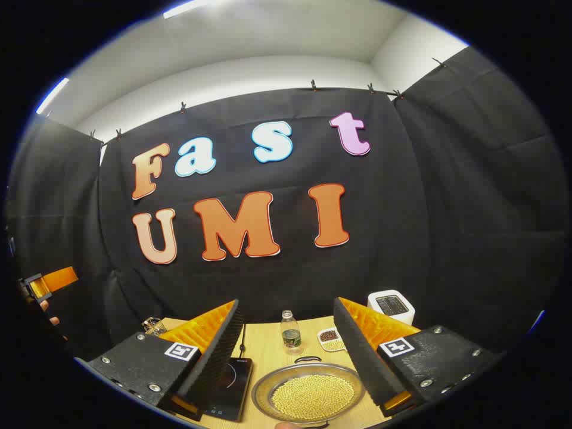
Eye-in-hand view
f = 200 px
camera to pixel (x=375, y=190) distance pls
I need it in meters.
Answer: Looks like 0.812 meters.
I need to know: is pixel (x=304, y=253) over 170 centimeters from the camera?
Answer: no
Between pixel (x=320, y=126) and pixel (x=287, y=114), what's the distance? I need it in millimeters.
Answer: Just about 183 millimeters.
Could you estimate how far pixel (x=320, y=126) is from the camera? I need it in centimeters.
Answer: Close to 83.8 centimeters.
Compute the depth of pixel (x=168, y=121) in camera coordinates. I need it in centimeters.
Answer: Roughly 81.3 centimeters from the viewpoint.
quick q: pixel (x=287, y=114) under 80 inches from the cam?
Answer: yes
